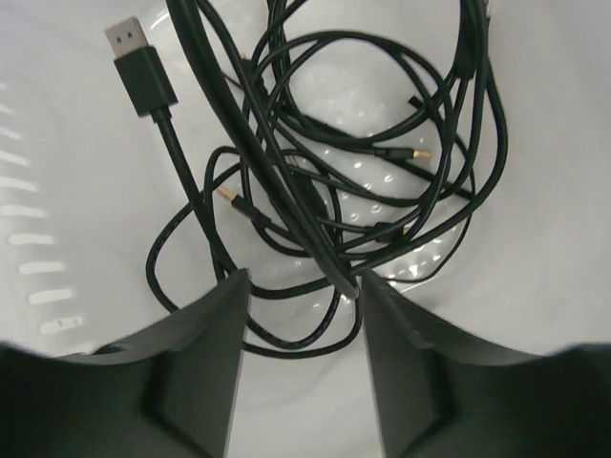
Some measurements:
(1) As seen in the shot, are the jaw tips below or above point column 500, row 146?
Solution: Below
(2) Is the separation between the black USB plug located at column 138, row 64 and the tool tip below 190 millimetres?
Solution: Yes
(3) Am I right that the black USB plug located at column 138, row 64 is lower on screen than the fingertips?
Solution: No
